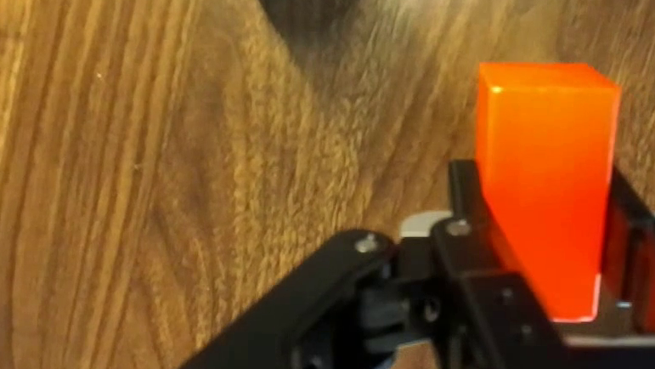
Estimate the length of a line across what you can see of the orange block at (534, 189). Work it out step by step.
Real size ~ 2.9 cm
Endpoints: (482, 187), (607, 194)
Apparent size = sqrt((607 - 482)**2 + (194 - 187)**2) = 125 px
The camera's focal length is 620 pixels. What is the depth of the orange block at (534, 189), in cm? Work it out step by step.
Depth = focal length * real size / apparent size = 620 * 2.9 / 125 = 14.4 cm
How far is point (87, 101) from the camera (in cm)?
24.1
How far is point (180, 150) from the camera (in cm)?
24.2
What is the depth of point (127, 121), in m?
0.241
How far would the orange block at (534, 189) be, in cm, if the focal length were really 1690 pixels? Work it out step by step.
Depth = focal length * real size / apparent size = 1690 * 2.9 / 125 = 39.2 cm
